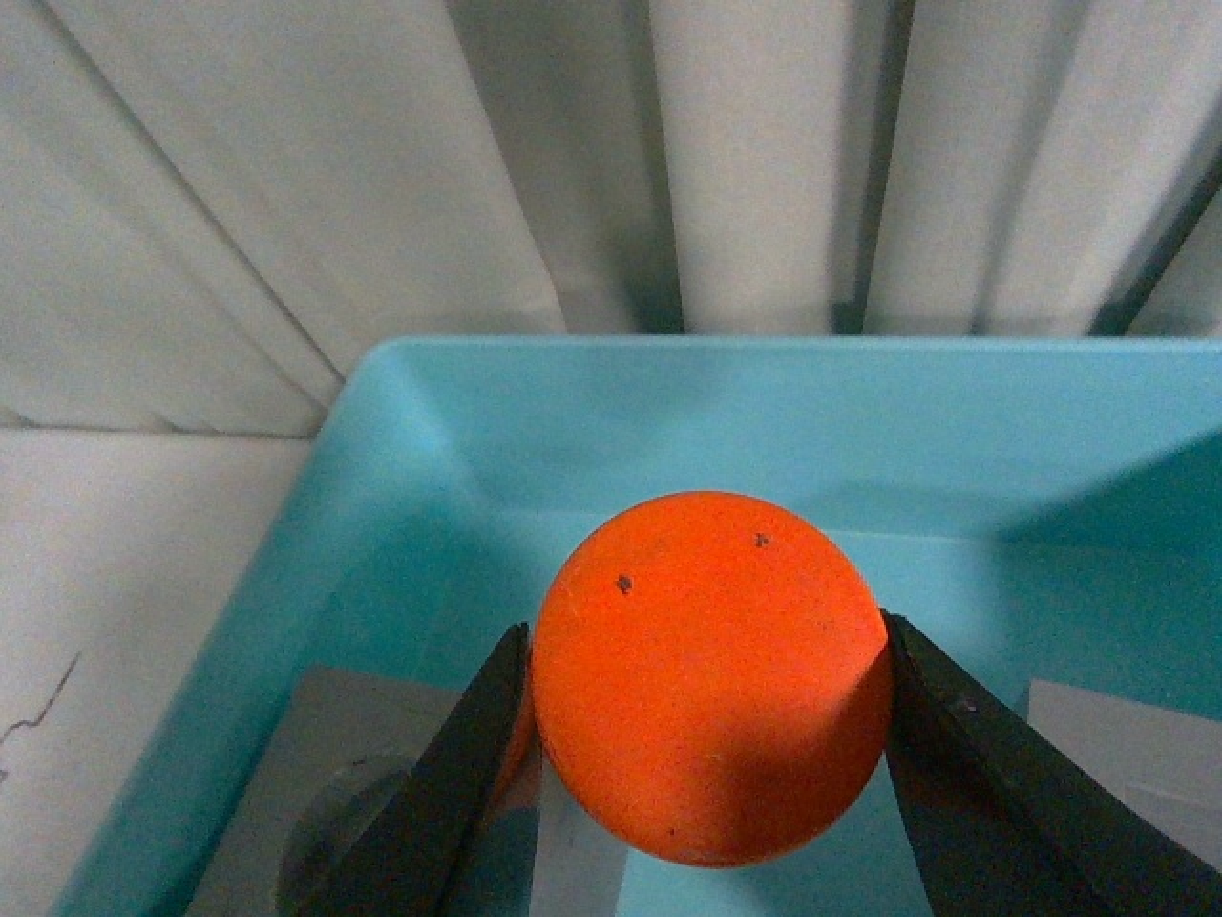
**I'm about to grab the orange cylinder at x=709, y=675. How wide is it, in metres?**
My estimate is 0.043 m.

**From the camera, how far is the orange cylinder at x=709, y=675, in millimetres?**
Roughly 86 mm.

